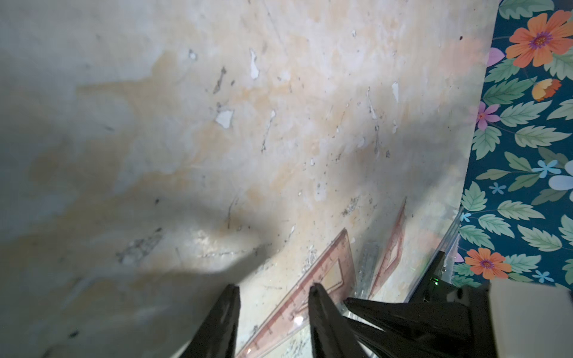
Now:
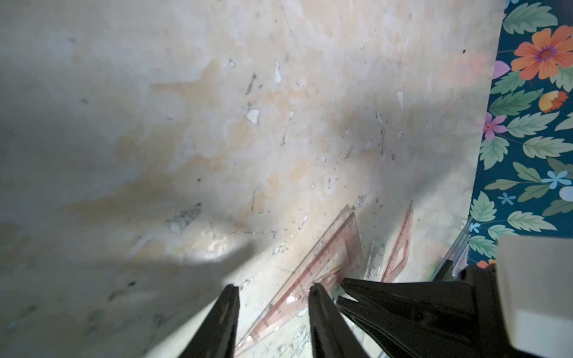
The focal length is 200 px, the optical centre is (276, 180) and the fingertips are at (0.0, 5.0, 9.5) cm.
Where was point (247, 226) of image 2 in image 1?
[224, 247]
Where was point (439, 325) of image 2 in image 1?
[438, 348]
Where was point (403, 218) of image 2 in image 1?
[397, 216]
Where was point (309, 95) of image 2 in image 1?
[293, 91]
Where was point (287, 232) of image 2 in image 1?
[272, 247]
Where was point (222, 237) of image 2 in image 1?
[192, 263]
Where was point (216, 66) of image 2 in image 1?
[171, 59]
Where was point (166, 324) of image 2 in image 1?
out of view
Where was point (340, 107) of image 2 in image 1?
[330, 104]
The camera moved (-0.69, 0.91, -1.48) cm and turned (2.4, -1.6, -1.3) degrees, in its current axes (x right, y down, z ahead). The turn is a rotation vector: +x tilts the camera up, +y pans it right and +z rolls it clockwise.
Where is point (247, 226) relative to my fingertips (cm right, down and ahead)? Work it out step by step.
In image 1: (224, 247)
Lens distortion: small
Corrected for the turn = (224, 247) rotated by (-2.4, 1.6, 1.3) degrees = (228, 255)
Shift in y = 255 - 226 = 29 px
Pixels from centre = 255 - 180 = 75 px
Depth = (focal length · move down - pixels from centre · move ahead) / shift = (200 · 0.91 - 75 · (-1.48)) / 29 = (182 - (-111)) / 29 = 293 / 29 = 10.1 cm
Right of the camera = (x - centre x) · depth / focal length = (247 - 276) · 10.1 / 200 = -1.5 cm
Down from the camera = (y - centre y) · depth / focal length = (226 - 180) · 10.1 / 200 = 2.3 cm
From the fingertips = (right, down, depth) - fingertips = (-1.5, 2.3, 10.1) - (0.0, 5.0, 9.5) = (-1.5, -2.7, 0.6) cm
Between the fingers? no
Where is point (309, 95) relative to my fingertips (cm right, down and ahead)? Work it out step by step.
In image 1: (293, 91)
Lens distortion: small
Corrected for the turn = (293, 91) rotated by (-2.4, 1.6, 1.3) degrees = (300, 101)
Shift in x = 300 - 309 = -9 px, too small to triangulate
Depth by eye ≈ 11.8 cm
Right of the camera ≈ 1.9 cm
Down from the camera ≈ -4.7 cm
From the fingertips = (right, down, depth) - fingertips = (1.9, -4.7, 11.8) - (0.0, 5.0, 9.5) = (1.9, -9.7, 2.3) cm
Between the fingers? no
